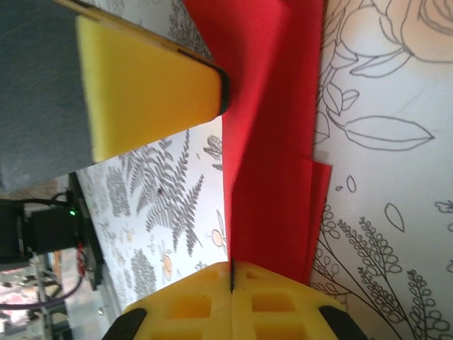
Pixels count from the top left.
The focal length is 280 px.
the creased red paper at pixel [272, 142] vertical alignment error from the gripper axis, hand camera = Up 4.2 cm
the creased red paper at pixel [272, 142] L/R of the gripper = Right
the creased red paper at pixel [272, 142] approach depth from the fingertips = 1.5 cm
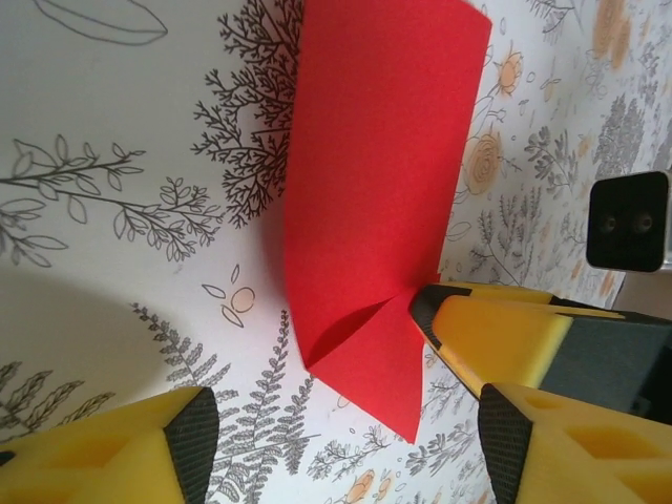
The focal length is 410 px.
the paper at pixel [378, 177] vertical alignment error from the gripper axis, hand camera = Up 3.9 cm
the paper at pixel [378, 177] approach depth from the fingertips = 4.9 cm
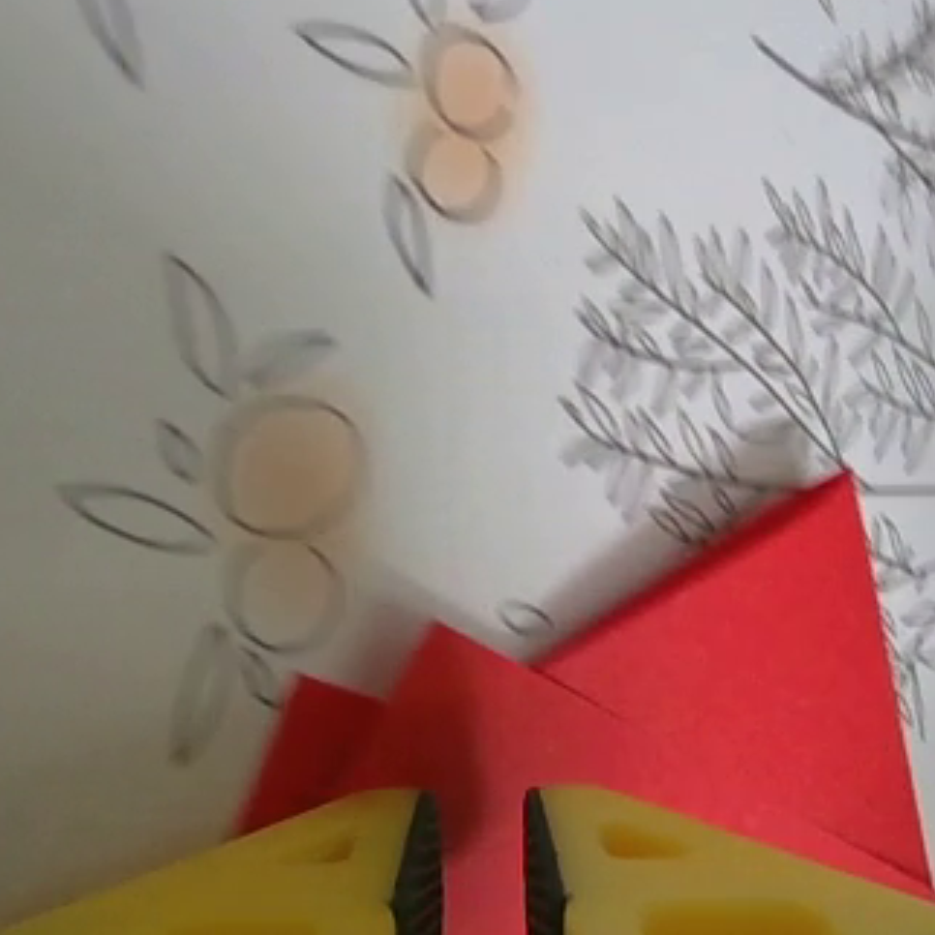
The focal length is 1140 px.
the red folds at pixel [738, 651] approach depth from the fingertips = 2.8 cm
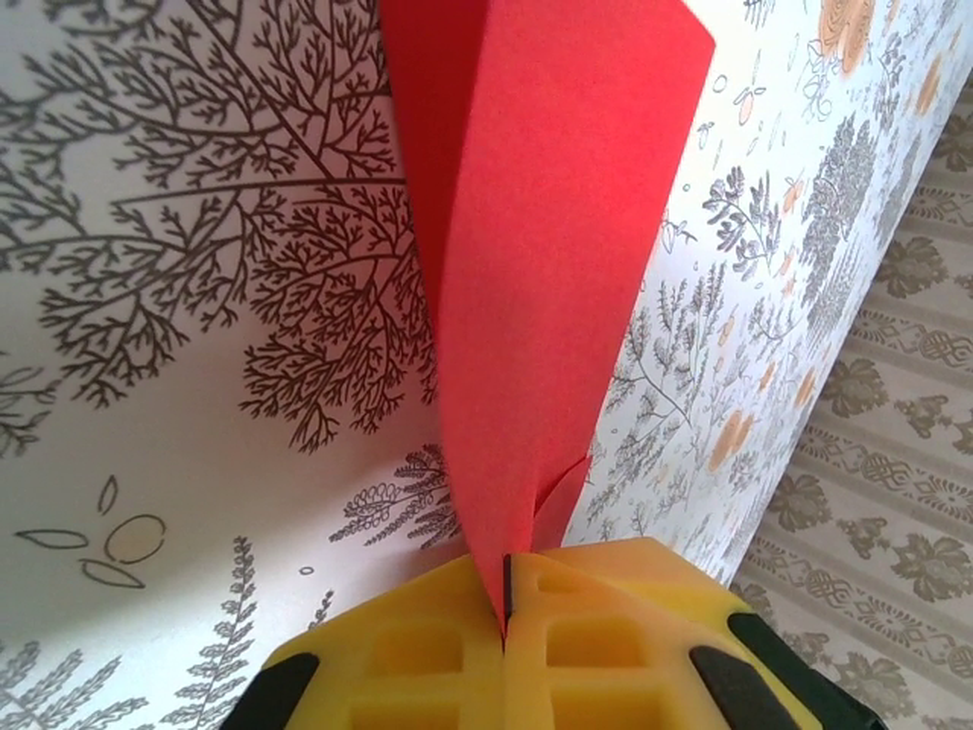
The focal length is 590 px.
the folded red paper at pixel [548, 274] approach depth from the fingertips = 4.5 cm
